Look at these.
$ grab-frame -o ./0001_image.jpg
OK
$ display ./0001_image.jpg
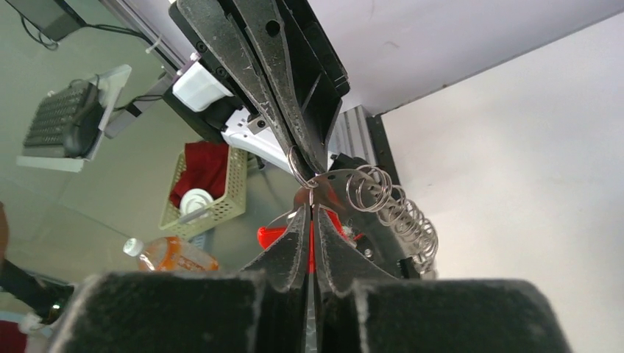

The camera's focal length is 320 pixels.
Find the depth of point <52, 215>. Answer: Maybe 142.9 cm.
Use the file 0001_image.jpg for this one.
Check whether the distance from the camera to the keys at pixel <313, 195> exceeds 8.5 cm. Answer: Yes
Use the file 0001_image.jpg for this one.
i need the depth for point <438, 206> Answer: Approximately 54.7 cm.
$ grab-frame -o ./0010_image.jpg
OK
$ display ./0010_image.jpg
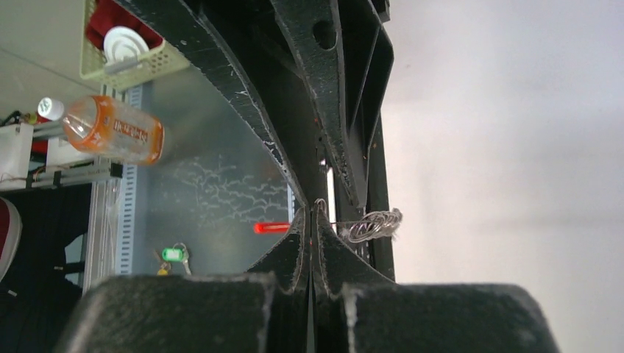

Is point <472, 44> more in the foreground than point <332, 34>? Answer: No
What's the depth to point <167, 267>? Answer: Depth: 58.4 cm.
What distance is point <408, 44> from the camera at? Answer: About 52.3 cm.
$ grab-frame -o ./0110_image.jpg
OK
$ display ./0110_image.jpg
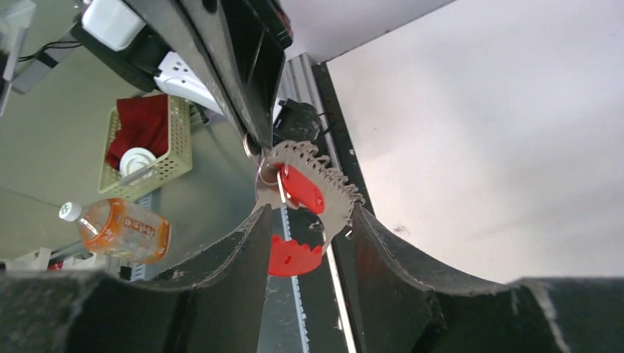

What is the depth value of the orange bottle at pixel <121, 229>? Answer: Approximately 56.6 cm.
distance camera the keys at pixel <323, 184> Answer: 21.9 cm, roughly.
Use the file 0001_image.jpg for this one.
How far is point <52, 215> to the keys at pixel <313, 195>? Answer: My estimate is 175.7 cm.
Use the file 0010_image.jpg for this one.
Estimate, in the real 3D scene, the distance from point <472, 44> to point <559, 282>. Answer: Around 36.0 cm.
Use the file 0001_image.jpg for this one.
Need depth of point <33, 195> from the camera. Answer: Depth: 133.1 cm.
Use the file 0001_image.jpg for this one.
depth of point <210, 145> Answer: Close to 89.9 cm.
